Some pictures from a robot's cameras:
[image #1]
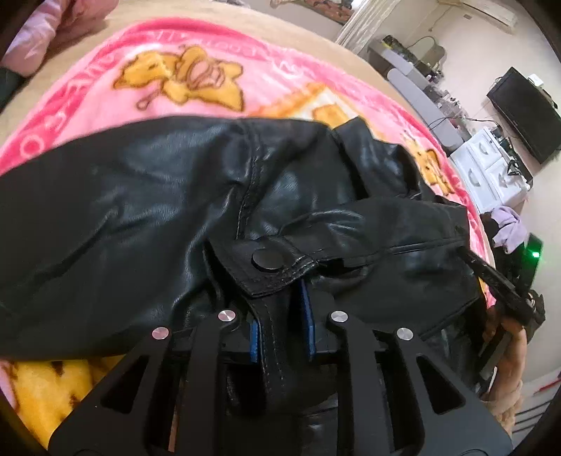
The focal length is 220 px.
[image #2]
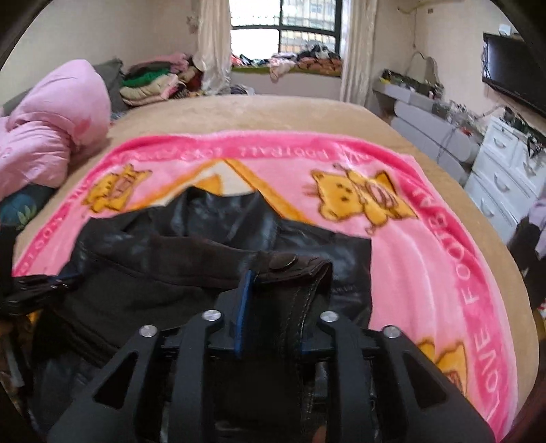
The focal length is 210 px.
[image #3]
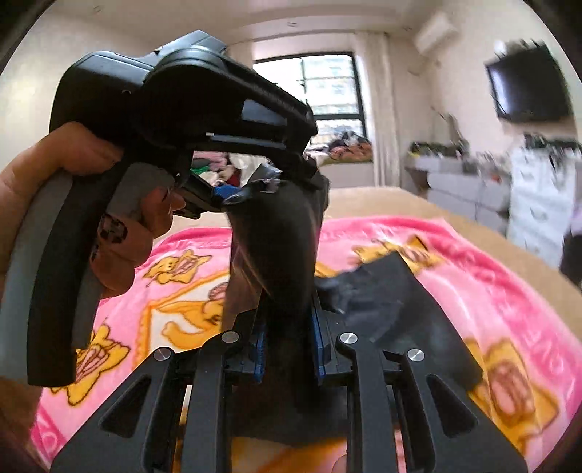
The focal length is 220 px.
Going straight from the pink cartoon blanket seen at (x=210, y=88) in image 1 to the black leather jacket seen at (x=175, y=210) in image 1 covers twenty centimetres.
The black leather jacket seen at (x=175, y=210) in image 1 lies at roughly twelve centimetres from the camera.
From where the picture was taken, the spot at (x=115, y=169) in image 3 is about eight centimetres away.
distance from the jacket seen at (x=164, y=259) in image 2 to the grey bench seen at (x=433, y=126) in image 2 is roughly one hundred eighty-four centimetres
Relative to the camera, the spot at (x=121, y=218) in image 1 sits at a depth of ten centimetres.
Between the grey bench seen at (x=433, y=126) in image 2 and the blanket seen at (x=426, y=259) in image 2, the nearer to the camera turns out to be the blanket.
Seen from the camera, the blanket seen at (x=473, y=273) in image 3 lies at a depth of thirty-two centimetres.
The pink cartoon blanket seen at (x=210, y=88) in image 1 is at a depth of twenty-three centimetres.
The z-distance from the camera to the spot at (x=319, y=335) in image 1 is seven centimetres.
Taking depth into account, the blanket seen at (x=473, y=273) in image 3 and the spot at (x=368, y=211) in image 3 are sixty-three centimetres apart.
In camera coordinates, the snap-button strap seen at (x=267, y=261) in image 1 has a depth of ten centimetres.
